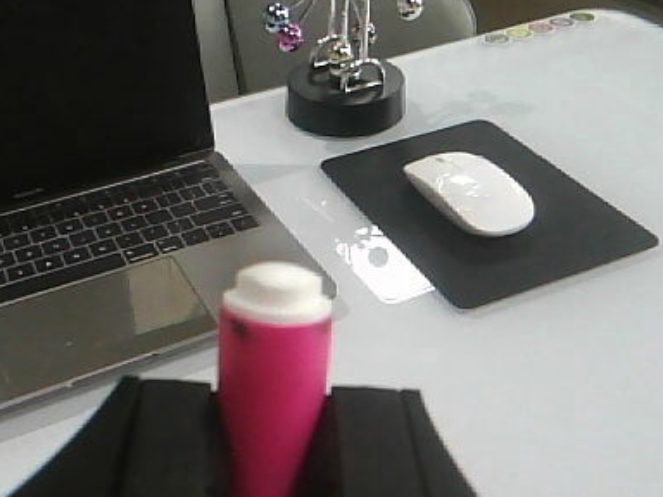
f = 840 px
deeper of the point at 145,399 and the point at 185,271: The point at 185,271
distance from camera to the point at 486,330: 530 millimetres
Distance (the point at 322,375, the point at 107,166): 578 millimetres
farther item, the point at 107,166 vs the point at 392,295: The point at 107,166
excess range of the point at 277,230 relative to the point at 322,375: 491 millimetres
